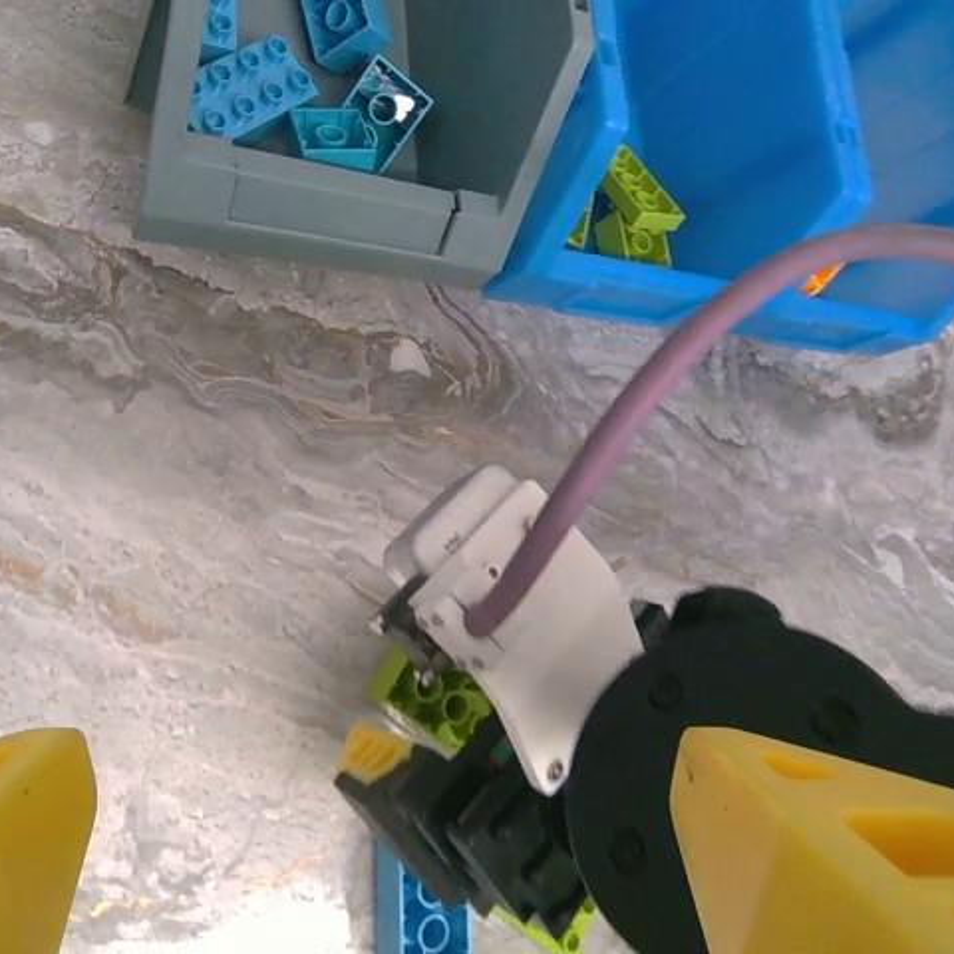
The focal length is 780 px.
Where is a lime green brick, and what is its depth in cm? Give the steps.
Position in the image: (629, 243)
Edges: (597, 229), (669, 246)
Apparent size = √((669 - 597)² + (246 - 229)²) = 74 px
Physical size ≈ 4.0 cm
Depth = focal length × physical size / apparent size = 780 × 4.0 / 74 = 42.2 cm
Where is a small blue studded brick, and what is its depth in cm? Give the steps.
Position in the image: (350, 30)
Edges: (311, 37), (390, 37)
Apparent size = 390 - 311 = 79 px
Physical size ≈ 3.7 cm
Depth = focal length × physical size / apparent size = 780 × 3.7 / 79 = 36.5 cm
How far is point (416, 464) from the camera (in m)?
0.36
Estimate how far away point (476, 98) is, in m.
0.34
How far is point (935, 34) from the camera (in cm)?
45.6
